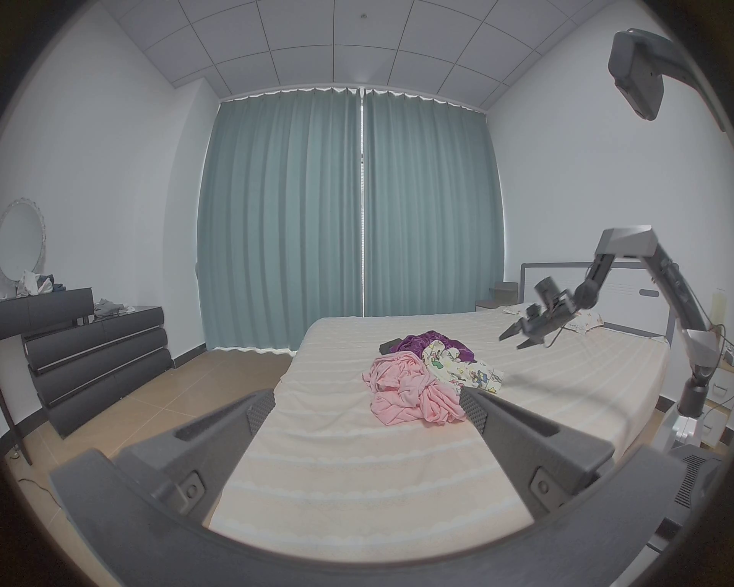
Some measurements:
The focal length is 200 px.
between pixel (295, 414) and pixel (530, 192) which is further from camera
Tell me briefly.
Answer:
Between pixel (295, 414) and pixel (530, 192), the greater distance from the camera belongs to pixel (530, 192).
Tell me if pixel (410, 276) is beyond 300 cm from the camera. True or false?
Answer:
False.
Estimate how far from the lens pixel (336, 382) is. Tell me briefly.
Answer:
Along the camera's viewing axis, pixel (336, 382) is 60 cm out.
